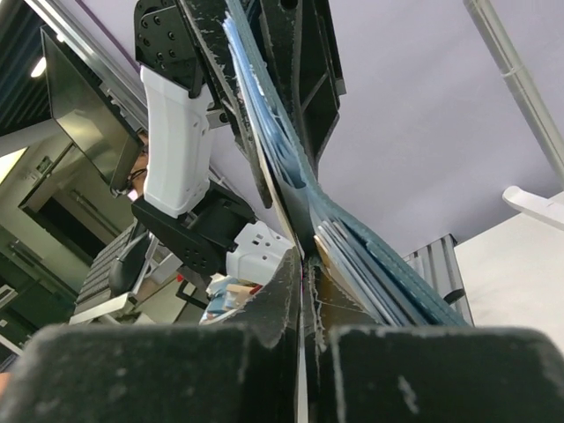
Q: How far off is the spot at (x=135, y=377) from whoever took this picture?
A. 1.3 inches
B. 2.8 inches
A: A
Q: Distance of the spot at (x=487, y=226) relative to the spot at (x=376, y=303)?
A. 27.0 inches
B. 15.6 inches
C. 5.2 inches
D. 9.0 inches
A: A
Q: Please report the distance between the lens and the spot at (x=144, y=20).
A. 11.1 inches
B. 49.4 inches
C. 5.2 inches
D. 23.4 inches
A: A
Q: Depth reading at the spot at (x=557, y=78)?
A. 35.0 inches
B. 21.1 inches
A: B
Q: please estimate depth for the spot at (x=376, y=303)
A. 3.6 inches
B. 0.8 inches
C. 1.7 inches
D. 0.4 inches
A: A
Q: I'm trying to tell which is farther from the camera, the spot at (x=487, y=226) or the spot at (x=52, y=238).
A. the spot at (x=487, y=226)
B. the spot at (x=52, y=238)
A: B
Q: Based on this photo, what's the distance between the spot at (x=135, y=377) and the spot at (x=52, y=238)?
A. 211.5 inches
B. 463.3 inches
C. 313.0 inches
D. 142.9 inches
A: A
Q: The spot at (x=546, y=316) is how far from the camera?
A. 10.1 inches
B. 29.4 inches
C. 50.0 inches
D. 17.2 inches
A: D
